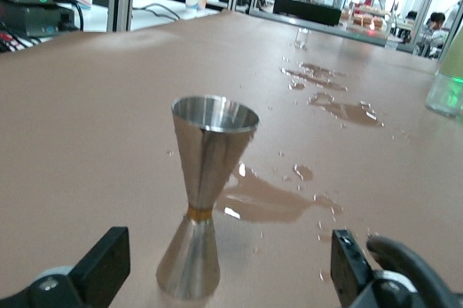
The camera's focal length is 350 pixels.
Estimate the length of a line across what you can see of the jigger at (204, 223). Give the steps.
True size ≈ 12.8 cm
Edges: (198, 297), (217, 96)
Size in the image = √((217 − 198)² + (297 − 96)²) = 202 px
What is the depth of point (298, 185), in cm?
36.2
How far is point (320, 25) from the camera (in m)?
2.46
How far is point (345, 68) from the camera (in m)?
1.05
